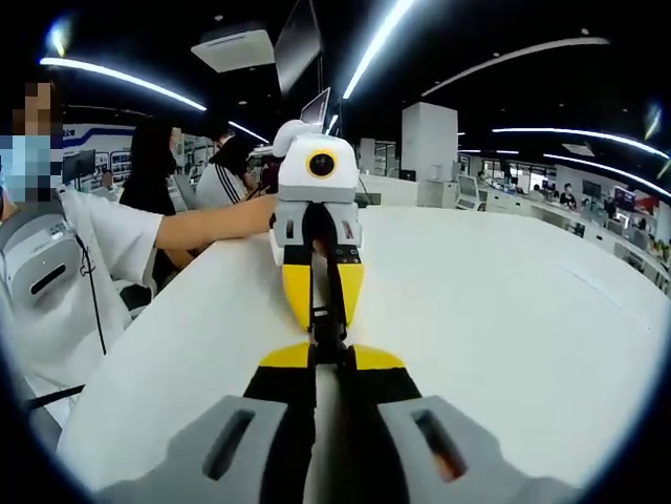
From the camera, how far is the point at x=410, y=312? I need it in centimetres. Roughly is fine. -> The point at x=410, y=312 sits 18 centimetres from the camera.
How far is the point at x=225, y=347 located from the point at x=455, y=127? I need it in centimetres. Roughly is fine. -> The direct distance between the point at x=225, y=347 and the point at x=455, y=127 works out to 544 centimetres.
Depth reading at the point at x=167, y=360? I need it in centimetres. Roughly is fine. -> The range from the camera to the point at x=167, y=360 is 10 centimetres.
Distance from the point at x=211, y=390 to the point at x=410, y=312? I need it in centimetres. Roughly is fine. -> The vector from the point at x=410, y=312 to the point at x=211, y=390 has a length of 16 centimetres.
How far is the point at x=429, y=142 away from the point at x=167, y=360? I need it in centimetres. Roughly is fine. -> Going straight from the point at x=429, y=142 to the point at x=167, y=360 covers 500 centimetres.
How far is the point at x=429, y=142 from where the picture was taken? I need it in centimetres. Roughly is fine. -> The point at x=429, y=142 is at a depth of 397 centimetres.
How far is the point at x=312, y=312 from me, looking through this camera? I need it in centimetres. Roughly is fine. -> Looking through the camera, the point at x=312, y=312 is about 16 centimetres away.
The point at x=211, y=390: more than 3.7 centimetres from the lens or not? Write 1 for yes and 0 for no. -> 1
